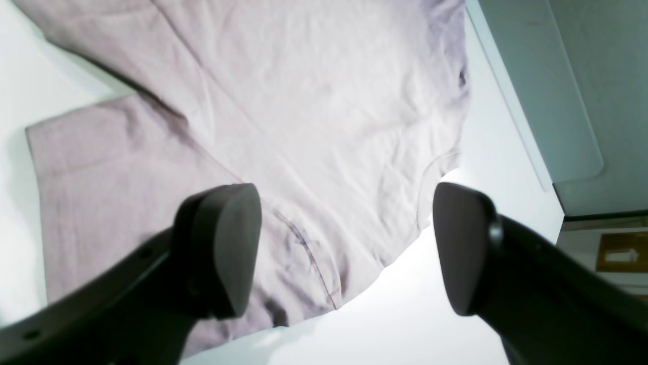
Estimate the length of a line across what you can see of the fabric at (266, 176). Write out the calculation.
Physical size ~ 40.5 cm
Endpoints: (38, 176), (441, 176)
Size in pixels = 441 - 38 = 403 px
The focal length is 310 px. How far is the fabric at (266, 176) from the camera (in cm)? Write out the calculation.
Depth = focal length * physical size / size in pixels = 310 * 40.5 / 403 = 31.2 cm
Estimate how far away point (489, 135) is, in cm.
55.8
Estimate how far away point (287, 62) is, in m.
0.288
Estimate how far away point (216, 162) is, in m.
0.238
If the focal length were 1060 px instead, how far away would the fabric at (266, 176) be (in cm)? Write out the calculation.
Depth = focal length * physical size / size in pixels = 1060 * 40.5 / 403 = 106.5 cm
